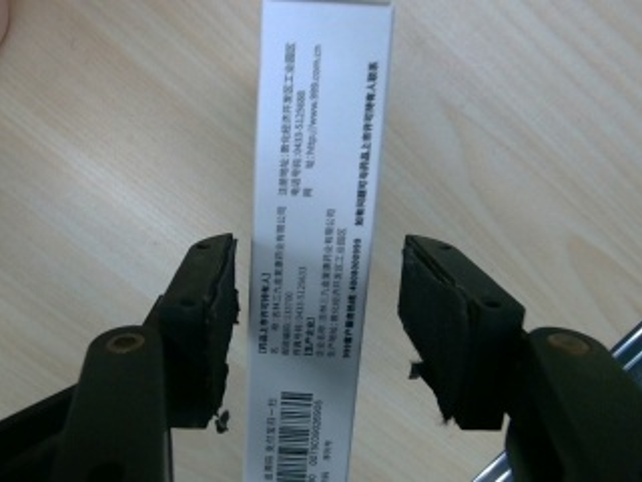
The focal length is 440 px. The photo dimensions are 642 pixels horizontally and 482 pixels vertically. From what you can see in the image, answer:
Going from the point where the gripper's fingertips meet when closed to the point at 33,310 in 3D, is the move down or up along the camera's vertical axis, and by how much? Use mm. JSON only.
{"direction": "down", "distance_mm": 24}

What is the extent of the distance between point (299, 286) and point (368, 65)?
2.10 inches

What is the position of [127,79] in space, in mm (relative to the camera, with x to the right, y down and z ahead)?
(-82, -68, 176)

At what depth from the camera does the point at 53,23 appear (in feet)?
0.550

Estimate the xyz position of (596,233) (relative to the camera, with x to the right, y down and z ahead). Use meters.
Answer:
(0.129, -0.003, 0.217)

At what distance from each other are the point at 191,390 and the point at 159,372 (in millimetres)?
16

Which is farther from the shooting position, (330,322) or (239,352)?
(239,352)

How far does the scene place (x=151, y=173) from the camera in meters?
0.185

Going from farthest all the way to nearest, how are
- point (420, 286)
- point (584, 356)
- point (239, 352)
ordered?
point (239, 352) > point (420, 286) > point (584, 356)

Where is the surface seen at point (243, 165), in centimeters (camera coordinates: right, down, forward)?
(-3.4, -3.3, 19.0)

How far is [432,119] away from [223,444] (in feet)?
0.614

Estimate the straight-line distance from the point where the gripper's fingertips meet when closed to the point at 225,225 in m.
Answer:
0.093

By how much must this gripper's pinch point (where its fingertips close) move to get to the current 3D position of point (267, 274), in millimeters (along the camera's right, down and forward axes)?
(-10, -1, -13)

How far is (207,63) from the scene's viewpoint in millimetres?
179

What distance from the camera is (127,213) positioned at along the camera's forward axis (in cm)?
18.8

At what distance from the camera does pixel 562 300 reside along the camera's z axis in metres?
0.222

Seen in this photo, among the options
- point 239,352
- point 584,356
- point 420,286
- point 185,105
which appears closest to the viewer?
point 584,356

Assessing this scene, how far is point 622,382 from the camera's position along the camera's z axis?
0.212ft

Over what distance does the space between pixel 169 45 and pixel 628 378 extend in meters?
0.183

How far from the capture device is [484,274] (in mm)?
88

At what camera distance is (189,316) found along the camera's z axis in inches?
2.81

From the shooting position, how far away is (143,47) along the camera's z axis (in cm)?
17.4

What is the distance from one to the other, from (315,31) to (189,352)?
0.236 feet

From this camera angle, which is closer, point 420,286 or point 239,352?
point 420,286

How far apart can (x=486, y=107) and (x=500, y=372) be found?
15.0cm

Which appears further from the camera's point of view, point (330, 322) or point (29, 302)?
point (29, 302)

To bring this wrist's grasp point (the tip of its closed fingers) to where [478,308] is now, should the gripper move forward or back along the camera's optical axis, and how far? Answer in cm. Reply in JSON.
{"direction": "back", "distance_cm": 3.7}
